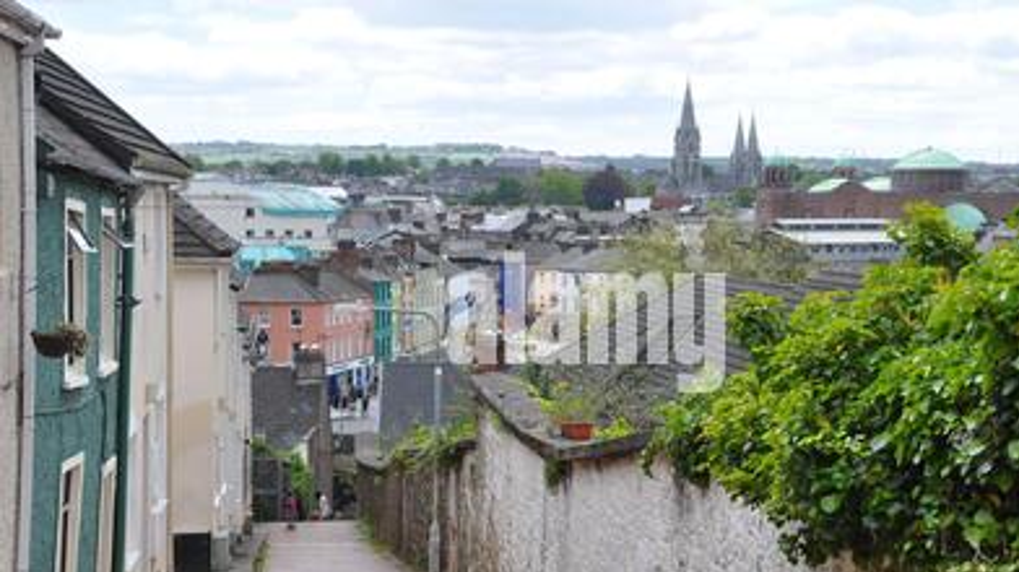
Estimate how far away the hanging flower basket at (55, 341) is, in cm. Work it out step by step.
Edge pixels: (33, 342), (88, 339)
True size ~ 34.5 cm
Size in the image = sqrt((88 - 33)**2 + (342 - 339)**2) = 55 px
Focal length ~ 1910 px
Depth = focal length * true size / size in the image = 1910 * 34.5 / 55 = 1198.1 cm
